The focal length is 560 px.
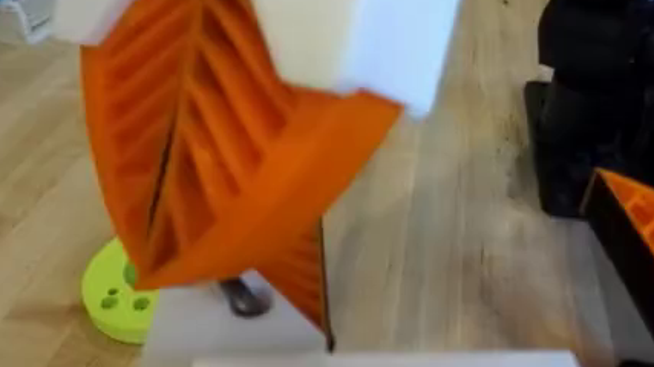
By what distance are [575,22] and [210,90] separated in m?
0.360

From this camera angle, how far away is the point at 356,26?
9.2cm

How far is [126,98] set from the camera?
0.138 meters

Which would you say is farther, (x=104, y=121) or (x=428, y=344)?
(x=428, y=344)

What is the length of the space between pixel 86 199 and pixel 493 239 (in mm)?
310

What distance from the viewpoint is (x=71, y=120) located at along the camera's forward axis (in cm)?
52.5

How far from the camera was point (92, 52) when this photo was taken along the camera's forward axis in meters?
0.144

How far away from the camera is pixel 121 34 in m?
0.138

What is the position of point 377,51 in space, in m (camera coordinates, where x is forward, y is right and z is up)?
(0.097, 0.009, 0.023)

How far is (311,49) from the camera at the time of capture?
9.6 cm

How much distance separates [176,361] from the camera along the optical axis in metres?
0.091

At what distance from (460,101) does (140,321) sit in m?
0.370

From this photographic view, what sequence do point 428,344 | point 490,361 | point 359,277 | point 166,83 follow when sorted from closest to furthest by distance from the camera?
point 490,361
point 166,83
point 428,344
point 359,277

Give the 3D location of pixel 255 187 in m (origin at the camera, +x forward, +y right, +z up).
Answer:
(0.110, -0.014, -0.001)

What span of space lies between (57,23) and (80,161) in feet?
1.165

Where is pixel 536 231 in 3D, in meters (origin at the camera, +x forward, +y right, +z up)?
(0.410, 0.154, -0.035)

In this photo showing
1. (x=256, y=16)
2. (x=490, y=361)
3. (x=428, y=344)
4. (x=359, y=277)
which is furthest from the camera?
(x=359, y=277)

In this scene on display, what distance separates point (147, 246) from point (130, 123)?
0.031m

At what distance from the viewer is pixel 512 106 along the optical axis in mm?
547

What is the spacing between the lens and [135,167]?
0.454 ft

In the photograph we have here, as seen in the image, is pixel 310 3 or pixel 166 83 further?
pixel 166 83

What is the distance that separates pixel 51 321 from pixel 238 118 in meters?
0.289

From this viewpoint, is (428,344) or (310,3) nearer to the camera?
(310,3)
